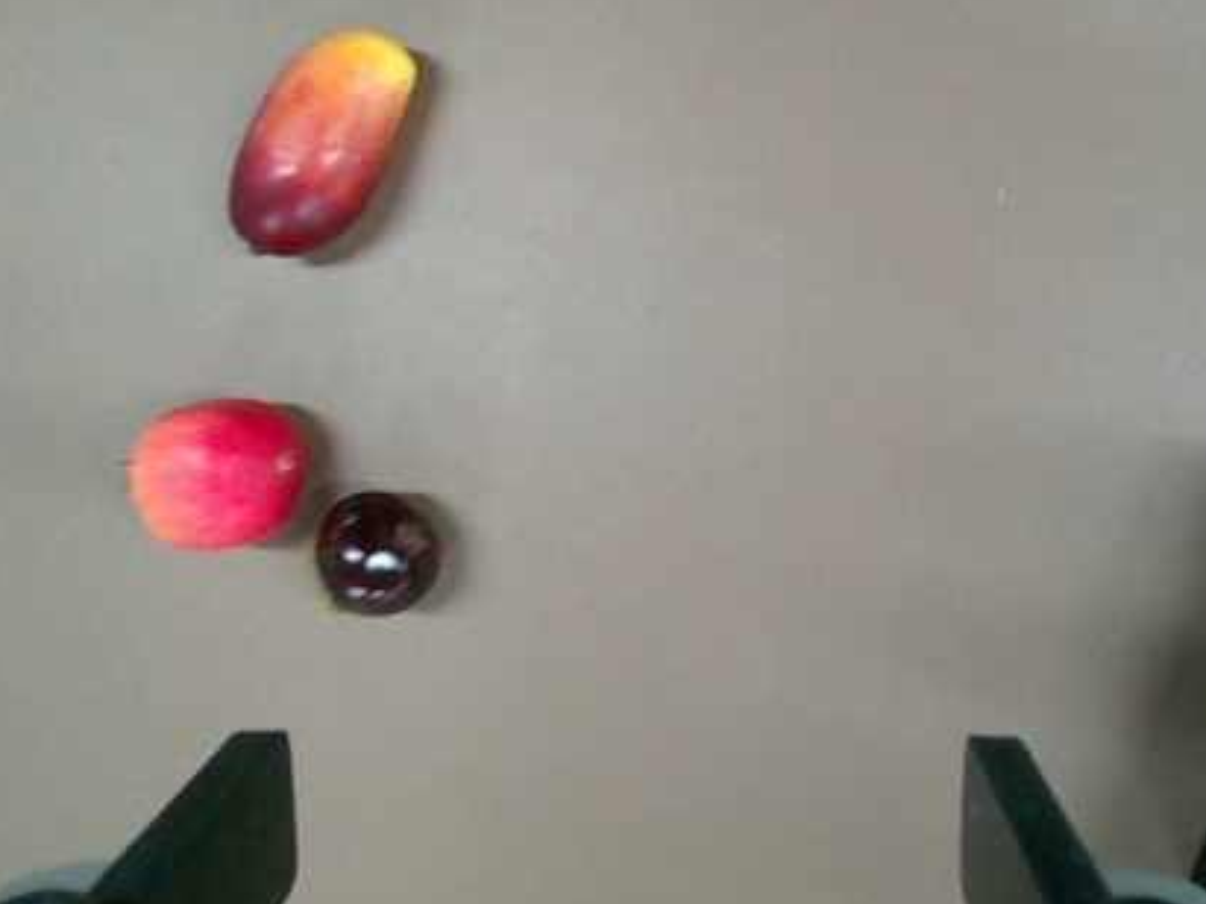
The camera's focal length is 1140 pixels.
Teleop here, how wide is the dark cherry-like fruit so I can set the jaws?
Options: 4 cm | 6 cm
6 cm
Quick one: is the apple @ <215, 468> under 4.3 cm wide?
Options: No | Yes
No
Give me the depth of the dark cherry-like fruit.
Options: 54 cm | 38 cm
54 cm
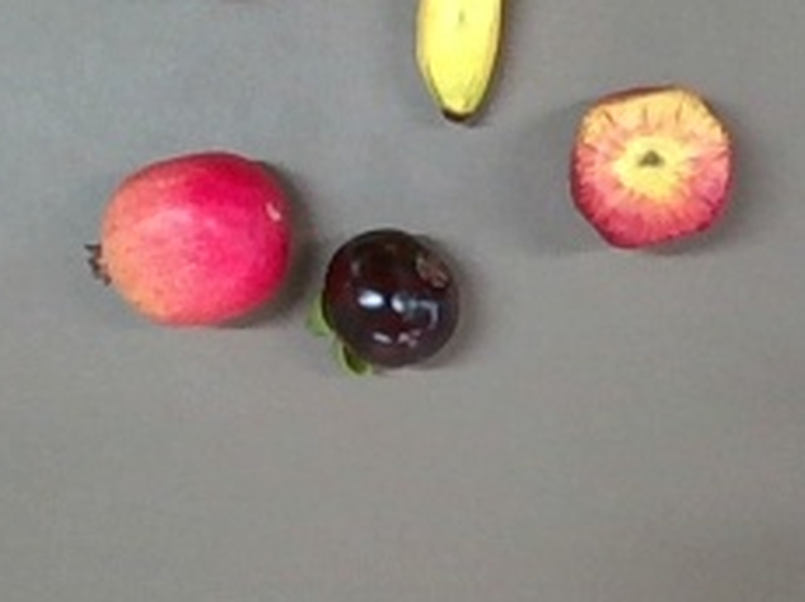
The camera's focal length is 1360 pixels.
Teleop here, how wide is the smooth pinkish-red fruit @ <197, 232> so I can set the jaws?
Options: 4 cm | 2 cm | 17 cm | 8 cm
8 cm
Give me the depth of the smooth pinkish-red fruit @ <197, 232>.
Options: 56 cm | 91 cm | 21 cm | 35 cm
56 cm
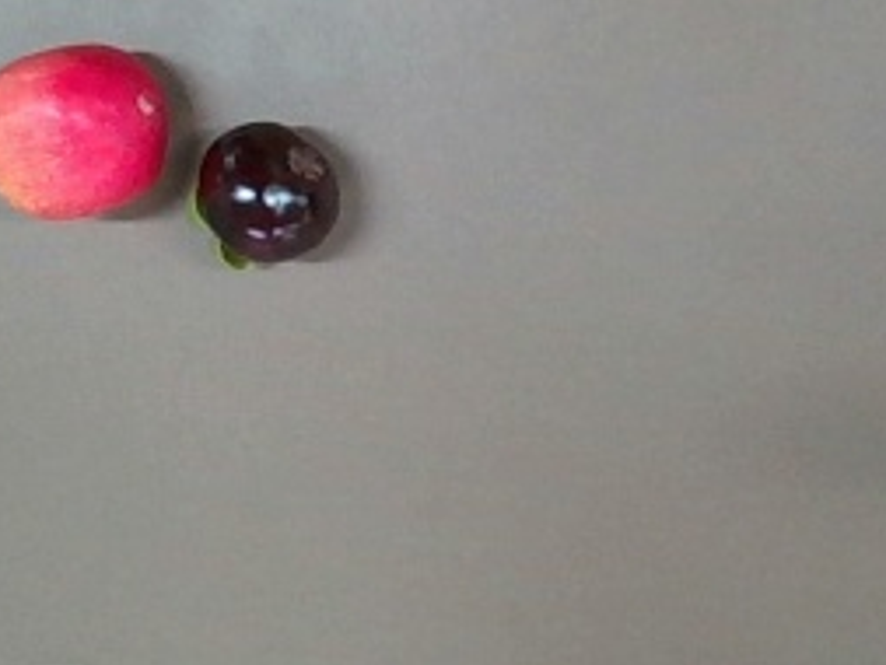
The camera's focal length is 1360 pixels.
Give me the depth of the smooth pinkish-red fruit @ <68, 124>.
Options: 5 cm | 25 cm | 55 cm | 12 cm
55 cm
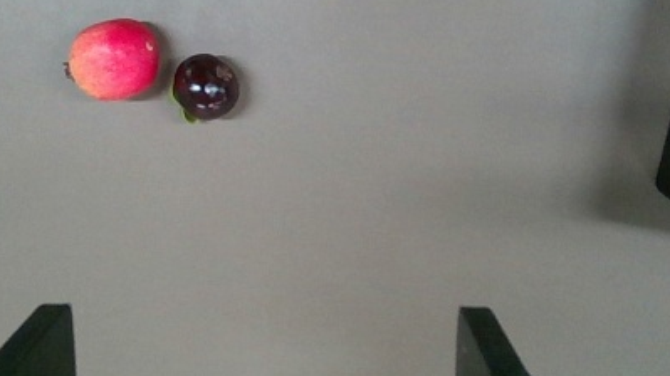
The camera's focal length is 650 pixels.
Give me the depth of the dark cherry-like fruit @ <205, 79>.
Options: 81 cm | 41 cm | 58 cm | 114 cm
58 cm
